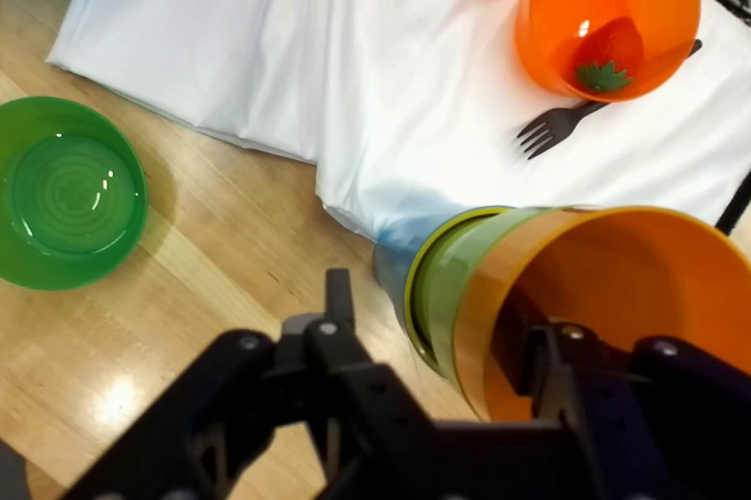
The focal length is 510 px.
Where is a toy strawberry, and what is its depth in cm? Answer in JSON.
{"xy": [609, 61], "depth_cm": 34.1}
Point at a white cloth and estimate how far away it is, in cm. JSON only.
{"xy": [377, 87], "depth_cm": 37.0}
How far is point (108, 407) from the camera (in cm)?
38.4
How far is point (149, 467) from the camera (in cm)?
8.0
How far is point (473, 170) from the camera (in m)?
0.383
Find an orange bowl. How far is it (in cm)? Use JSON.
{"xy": [553, 21], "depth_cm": 36.7}
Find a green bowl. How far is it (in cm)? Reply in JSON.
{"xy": [46, 186], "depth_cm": 35.9}
